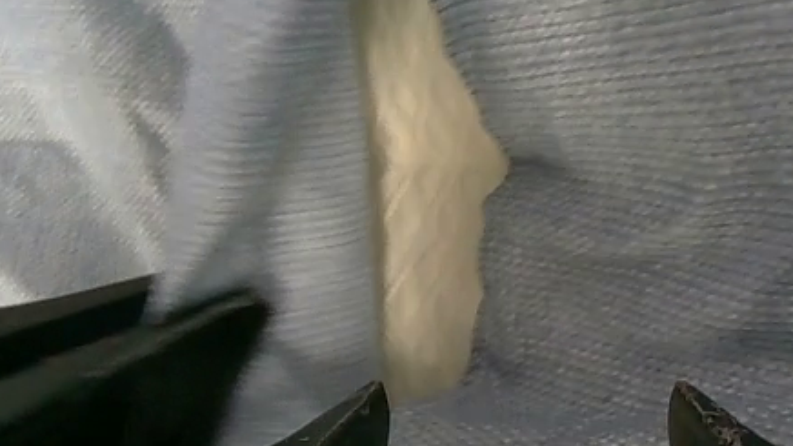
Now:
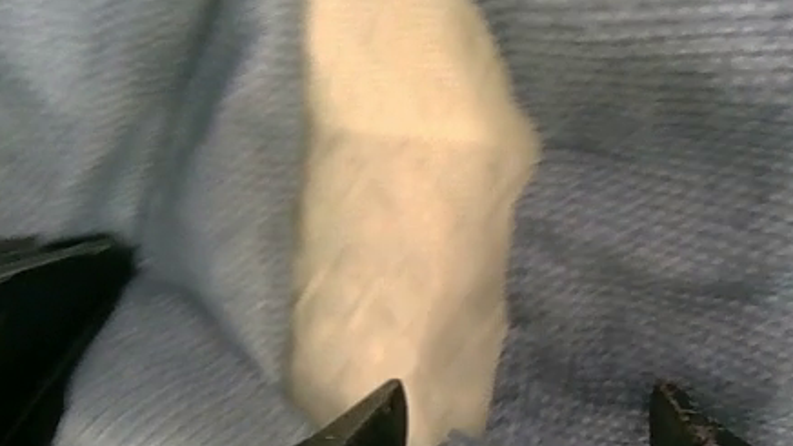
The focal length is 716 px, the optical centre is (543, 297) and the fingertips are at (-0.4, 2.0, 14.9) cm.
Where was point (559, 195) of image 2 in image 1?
[512, 194]
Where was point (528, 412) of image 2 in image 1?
[492, 361]
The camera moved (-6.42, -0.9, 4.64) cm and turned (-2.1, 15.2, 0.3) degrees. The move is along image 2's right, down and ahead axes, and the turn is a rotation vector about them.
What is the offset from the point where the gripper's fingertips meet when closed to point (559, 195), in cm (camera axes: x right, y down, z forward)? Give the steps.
In image 1: (512, 194)
Lens distortion: small
Corrected for the turn = (512, 194) rotated by (2.1, -15.2, -0.3) degrees = (313, 162)
Disparity in x = 313 − 559 = -246 px
Pixels from centre = 313 − 543 = -230 px
Depth = (focal length × move right − pixels from centre × move ahead) ÷ disparity = (716 × (-6.42) − (-230) × 4.64) ÷ (-246) = (-4596.72 − (-1067.2)) ÷ (-246) = -3529.52 ÷ (-246) = 14.3 cm
Right of the camera = (x − centre x) × depth ÷ focal length = (559 − 543) × 14.3 ÷ 716 = 0.3 cm
Down from the camera = (y − centre y) × depth ÷ focal length = (195 − 297) × 14.3 ÷ 716 = -2.0 cm
Offset = (right, down, depth) − fingertips = (0.3, -2.0, 14.3) − (-0.4, 2.0, 14.9) = (0.7, -4.0, -0.6) cm
Is that point where the fingertips would close? no
